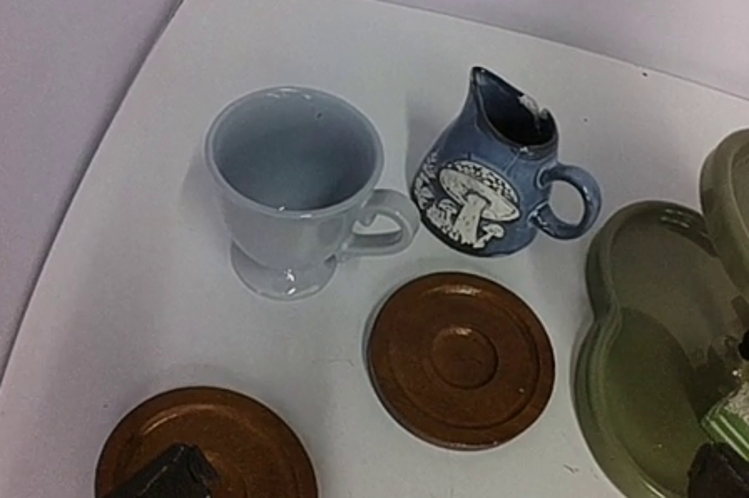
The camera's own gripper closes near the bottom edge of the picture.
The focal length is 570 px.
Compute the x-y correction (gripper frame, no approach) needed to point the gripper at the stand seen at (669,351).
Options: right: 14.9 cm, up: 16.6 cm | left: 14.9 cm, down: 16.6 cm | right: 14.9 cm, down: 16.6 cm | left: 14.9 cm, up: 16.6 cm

right: 14.9 cm, down: 16.6 cm

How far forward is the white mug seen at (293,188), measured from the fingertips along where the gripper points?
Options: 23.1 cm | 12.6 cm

23.1 cm

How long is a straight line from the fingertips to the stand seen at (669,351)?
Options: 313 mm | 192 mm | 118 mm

313 mm

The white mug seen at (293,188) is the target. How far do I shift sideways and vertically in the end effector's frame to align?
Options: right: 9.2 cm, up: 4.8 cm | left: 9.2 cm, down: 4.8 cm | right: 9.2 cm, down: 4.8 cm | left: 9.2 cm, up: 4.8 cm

left: 9.2 cm, down: 4.8 cm

